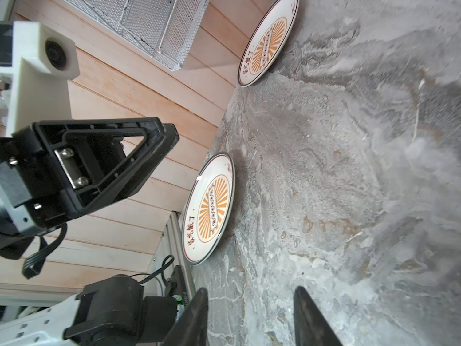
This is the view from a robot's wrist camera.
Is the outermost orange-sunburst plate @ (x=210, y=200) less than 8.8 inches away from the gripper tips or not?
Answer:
Nope.
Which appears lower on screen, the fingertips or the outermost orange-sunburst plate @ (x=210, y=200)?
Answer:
The fingertips.
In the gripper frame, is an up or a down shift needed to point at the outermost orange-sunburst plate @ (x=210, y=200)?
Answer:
Down.
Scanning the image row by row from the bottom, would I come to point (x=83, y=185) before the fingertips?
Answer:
Nope.
